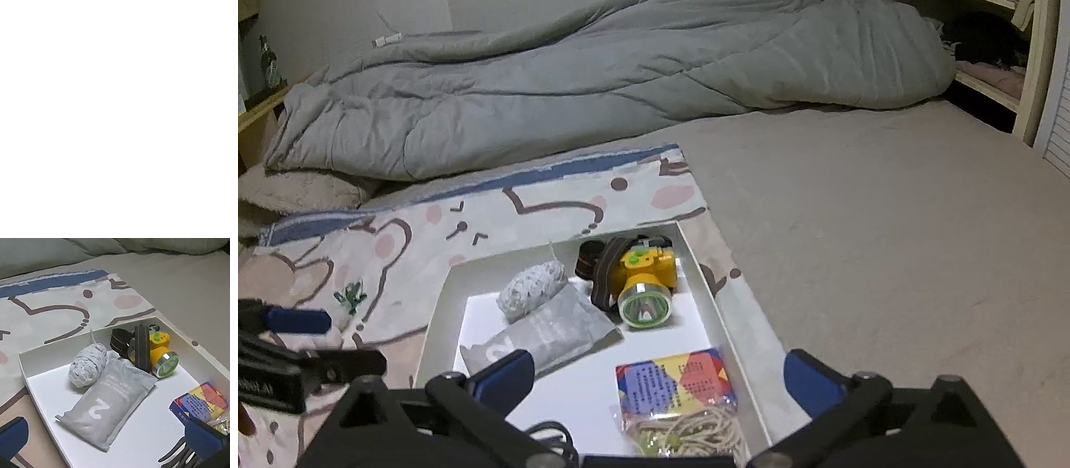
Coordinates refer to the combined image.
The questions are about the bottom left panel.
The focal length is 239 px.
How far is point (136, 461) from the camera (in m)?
0.284
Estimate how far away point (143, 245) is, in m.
0.804
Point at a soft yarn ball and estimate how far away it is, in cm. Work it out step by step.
Pixel: (86, 366)
Edge pixels: (76, 354), (103, 370)
Size in the image = √((103 - 76)² + (370 - 354)²) = 31 px
Actual size ≈ 4.6 cm
Depth = focal length × actual size / size in the image = 239 × 4.6 / 31 = 35.5 cm
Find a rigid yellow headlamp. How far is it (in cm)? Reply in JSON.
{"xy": [159, 356], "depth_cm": 37.3}
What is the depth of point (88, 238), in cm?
68.2
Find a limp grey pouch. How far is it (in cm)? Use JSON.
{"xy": [107, 411], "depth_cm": 30.7}
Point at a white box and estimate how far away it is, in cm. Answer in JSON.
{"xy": [30, 369], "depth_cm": 34.8}
